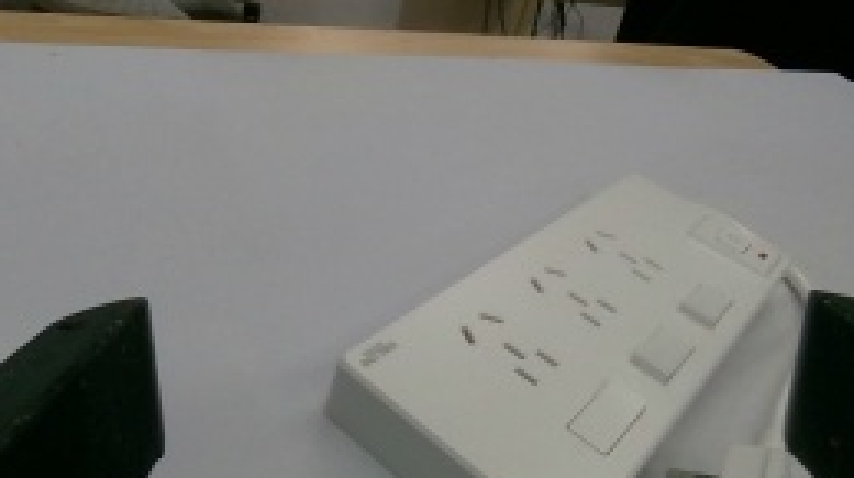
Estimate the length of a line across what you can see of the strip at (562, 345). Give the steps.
Real size ≈ 8.3 cm
Endpoints: (476, 274), (667, 432)
Size in the image = √((667 - 476)² + (432 - 274)²) = 248 px
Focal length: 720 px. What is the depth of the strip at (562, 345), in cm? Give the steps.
Depth = focal length · real size / size in the image = 720 · 8.3 / 248 = 24.1 cm
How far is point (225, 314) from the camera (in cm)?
25.4
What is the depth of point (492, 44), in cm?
57.2
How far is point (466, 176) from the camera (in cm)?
36.8
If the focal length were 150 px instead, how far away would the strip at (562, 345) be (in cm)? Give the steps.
Depth = focal length · real size / size in the image = 150 · 8.3 / 248 = 5.0 cm
